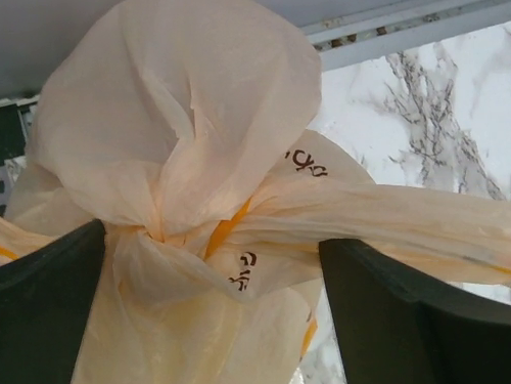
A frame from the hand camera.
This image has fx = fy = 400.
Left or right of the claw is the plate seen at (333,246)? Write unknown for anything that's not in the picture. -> unknown
Find the metal rail and give the pixel. Write unknown for anything that's not in the picture. -> (430,14)
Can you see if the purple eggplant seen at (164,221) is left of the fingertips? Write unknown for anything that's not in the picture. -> unknown
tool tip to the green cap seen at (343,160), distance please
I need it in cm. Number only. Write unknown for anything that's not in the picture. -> unknown
